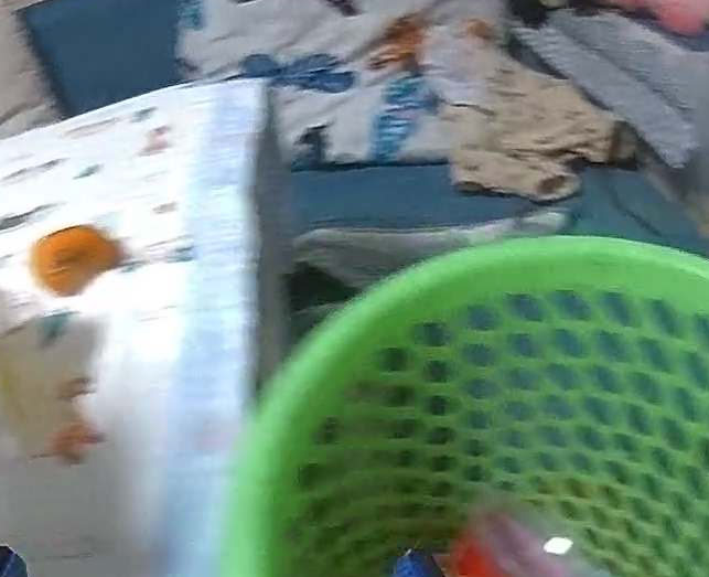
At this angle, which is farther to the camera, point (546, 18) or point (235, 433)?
point (546, 18)

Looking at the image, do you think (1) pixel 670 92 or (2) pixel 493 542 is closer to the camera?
(2) pixel 493 542

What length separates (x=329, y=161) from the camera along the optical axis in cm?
108.3

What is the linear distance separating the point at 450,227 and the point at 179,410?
686 millimetres

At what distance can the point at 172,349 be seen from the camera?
0.942 ft

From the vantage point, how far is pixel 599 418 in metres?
0.334

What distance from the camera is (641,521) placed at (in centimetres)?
34.7

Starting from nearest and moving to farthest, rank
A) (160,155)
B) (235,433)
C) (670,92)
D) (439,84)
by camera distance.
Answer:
1. (235,433)
2. (160,155)
3. (670,92)
4. (439,84)

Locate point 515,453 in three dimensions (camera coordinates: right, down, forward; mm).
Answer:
(88, 85, 350)

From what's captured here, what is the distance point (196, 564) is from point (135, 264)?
0.196m

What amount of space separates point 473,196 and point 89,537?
816 mm

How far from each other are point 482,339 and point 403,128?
804 millimetres

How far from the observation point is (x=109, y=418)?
0.842 ft

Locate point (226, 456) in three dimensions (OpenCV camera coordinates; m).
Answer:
(-0.045, 0.059, 0.232)

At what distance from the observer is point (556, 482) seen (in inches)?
14.24

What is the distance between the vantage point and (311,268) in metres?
0.844

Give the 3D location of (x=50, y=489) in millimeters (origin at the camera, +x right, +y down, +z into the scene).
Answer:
(-113, 75, 229)

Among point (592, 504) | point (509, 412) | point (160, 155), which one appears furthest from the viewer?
point (160, 155)

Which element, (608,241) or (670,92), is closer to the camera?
(608,241)

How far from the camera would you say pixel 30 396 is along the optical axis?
0.273m

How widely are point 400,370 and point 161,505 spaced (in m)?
0.116

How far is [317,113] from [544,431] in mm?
849

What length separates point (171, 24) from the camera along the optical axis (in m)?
1.193
